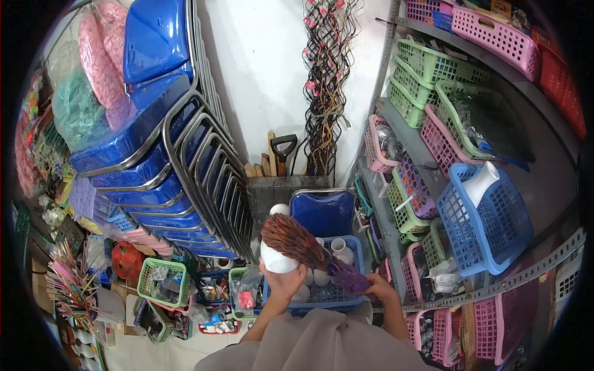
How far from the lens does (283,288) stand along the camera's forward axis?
1.407 ft

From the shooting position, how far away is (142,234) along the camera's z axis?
3.043ft

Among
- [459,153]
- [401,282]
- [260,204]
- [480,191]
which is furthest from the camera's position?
[260,204]

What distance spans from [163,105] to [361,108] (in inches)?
37.48

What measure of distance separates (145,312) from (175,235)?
96.3cm

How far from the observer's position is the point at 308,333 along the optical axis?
262 mm

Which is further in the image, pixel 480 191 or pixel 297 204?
pixel 297 204

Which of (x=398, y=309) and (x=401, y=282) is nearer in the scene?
(x=398, y=309)

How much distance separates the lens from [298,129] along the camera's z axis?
3.375 ft

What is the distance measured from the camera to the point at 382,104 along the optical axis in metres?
0.815

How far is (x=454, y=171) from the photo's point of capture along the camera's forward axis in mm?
364

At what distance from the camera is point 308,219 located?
0.939 m

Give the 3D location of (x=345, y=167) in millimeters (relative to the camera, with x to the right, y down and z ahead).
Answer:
(313, -119, 1330)

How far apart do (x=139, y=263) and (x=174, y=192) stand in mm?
1274

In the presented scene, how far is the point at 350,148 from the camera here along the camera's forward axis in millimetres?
1202

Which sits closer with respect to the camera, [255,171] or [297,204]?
[297,204]

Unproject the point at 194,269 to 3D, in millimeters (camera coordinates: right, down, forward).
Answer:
(-868, 691, 1244)

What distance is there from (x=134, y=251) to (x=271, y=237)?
151.5 centimetres

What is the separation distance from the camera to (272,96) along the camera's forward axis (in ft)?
2.850

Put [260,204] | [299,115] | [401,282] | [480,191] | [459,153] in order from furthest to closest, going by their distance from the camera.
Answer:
[260,204], [299,115], [401,282], [459,153], [480,191]

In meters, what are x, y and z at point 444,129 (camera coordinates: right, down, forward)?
(0.479, -0.181, 0.481)

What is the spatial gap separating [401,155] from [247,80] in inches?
32.49

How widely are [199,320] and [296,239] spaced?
4.207 ft
